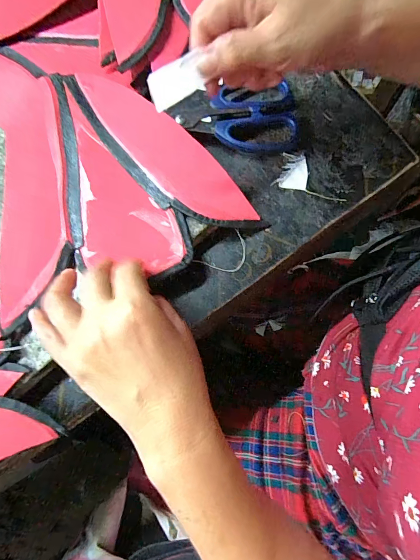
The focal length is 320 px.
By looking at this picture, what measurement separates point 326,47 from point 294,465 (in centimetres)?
40.1

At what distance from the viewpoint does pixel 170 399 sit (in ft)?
0.618

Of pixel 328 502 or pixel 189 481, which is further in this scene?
pixel 328 502

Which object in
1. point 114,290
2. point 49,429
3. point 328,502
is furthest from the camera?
point 328,502

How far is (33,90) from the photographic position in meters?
0.329

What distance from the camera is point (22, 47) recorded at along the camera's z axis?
1.202 ft

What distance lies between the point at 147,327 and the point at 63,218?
0.509 ft

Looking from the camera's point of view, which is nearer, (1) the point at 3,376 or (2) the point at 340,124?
(1) the point at 3,376

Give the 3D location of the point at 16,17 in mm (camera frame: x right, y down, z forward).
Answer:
(-196, -266, 367)

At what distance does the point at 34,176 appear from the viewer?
30.9cm

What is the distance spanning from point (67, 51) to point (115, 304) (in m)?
0.304

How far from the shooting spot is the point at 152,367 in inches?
7.48

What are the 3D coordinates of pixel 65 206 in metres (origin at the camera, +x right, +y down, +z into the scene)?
(-0.124, -0.062, 0.296)

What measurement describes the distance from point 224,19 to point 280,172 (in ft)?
0.414

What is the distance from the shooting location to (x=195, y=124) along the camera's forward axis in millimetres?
319

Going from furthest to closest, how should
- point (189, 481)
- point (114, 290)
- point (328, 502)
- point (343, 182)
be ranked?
point (328, 502) → point (343, 182) → point (114, 290) → point (189, 481)

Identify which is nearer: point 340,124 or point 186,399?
point 186,399

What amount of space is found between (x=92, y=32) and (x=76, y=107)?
110 mm

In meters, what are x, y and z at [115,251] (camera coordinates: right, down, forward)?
(-0.079, -0.023, 0.285)

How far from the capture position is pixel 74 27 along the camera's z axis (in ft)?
1.214

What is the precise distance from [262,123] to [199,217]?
117 millimetres

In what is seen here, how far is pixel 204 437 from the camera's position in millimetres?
187

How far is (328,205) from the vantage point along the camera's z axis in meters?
0.300
